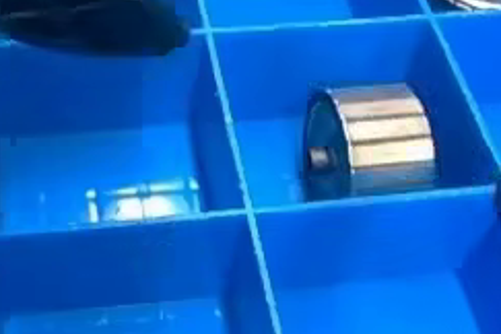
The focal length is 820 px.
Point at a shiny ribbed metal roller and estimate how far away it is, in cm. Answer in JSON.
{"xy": [370, 143], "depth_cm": 18.8}
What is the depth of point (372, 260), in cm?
18.8
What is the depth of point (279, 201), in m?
0.21
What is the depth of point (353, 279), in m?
0.19
